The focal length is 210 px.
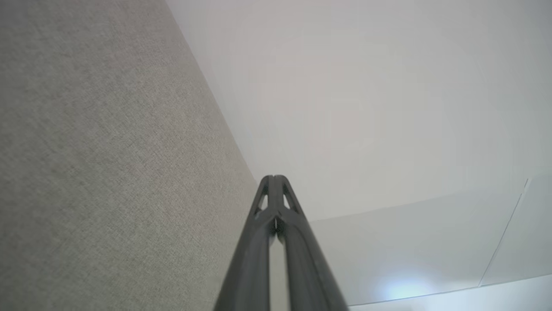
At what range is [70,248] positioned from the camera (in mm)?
125

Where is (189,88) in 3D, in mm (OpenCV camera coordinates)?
(-126, -87, 311)

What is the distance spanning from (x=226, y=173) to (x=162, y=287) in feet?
0.620

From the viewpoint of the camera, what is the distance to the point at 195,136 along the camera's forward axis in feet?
0.940

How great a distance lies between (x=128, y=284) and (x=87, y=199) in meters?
0.071

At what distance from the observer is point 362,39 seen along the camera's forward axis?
1.462ft

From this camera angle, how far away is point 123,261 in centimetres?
15.3

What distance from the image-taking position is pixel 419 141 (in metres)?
0.554

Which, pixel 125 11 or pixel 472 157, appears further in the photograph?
pixel 472 157

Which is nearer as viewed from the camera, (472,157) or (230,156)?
(230,156)

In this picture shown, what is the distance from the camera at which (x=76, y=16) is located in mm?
163

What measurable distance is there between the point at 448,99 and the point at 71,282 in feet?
2.200

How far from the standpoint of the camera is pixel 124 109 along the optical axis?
0.609ft

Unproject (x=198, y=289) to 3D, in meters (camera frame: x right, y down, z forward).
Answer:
(-0.081, 0.150, 0.217)

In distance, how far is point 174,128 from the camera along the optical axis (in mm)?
246

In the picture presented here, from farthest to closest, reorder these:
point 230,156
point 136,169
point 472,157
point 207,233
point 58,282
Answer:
1. point 472,157
2. point 230,156
3. point 207,233
4. point 136,169
5. point 58,282

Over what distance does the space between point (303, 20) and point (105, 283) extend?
1.634 ft

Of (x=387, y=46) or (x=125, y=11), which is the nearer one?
(x=125, y=11)

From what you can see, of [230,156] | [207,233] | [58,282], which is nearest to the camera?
[58,282]

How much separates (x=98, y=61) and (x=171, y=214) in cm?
15.1

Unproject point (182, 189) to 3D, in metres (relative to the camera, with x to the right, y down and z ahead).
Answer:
(-0.101, 0.046, 0.231)

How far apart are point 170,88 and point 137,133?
9.2 cm

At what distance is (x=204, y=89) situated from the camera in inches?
14.34
